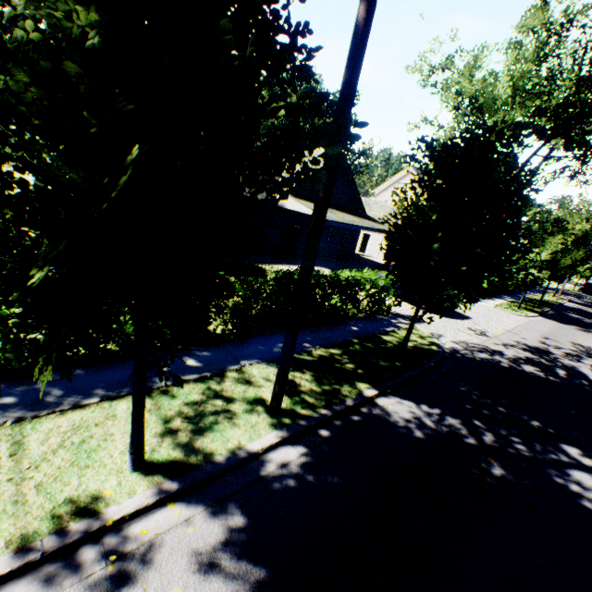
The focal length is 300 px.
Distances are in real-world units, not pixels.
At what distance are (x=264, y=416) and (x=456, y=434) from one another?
4156 mm

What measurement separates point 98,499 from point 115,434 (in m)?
1.01

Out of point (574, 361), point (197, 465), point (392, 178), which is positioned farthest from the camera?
point (392, 178)

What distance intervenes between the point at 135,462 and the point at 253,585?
2022mm

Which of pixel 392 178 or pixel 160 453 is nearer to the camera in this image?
pixel 160 453

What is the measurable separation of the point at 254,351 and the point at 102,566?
4.78 meters

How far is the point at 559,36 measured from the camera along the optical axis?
13.0m

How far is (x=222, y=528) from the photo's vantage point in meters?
3.62

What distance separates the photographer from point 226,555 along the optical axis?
11.0 feet

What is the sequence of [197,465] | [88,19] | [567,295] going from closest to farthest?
[88,19]
[197,465]
[567,295]

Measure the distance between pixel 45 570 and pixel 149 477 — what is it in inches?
45.6

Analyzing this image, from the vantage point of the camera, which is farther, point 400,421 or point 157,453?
point 400,421

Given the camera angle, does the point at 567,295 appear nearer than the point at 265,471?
No

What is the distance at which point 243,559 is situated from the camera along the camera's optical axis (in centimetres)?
336

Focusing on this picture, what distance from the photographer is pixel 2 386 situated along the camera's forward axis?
15.8 ft

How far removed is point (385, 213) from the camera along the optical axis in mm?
30875

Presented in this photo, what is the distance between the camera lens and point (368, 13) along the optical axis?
364cm

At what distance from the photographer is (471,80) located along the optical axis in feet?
57.0

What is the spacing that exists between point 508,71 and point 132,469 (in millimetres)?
23632

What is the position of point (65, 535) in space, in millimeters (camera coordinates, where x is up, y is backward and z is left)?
(-2529, -3131, 2441)

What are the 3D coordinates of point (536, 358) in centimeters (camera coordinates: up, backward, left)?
(-251, -1189, -968)

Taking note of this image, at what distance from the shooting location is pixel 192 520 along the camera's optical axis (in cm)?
364

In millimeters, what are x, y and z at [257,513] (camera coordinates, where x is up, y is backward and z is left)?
(-2850, -3873, 502)
